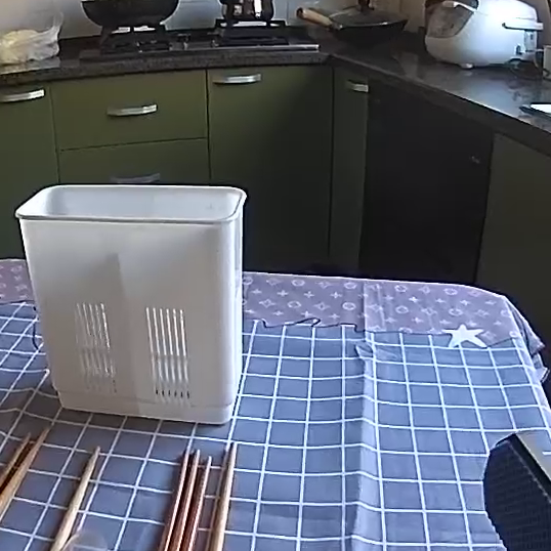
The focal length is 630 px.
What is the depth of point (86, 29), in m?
2.182
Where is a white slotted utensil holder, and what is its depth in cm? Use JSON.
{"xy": [136, 300], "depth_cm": 40.0}
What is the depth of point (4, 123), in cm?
177.2
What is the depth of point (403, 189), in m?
1.519
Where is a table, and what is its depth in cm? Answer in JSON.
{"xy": [411, 500], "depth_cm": 36.3}
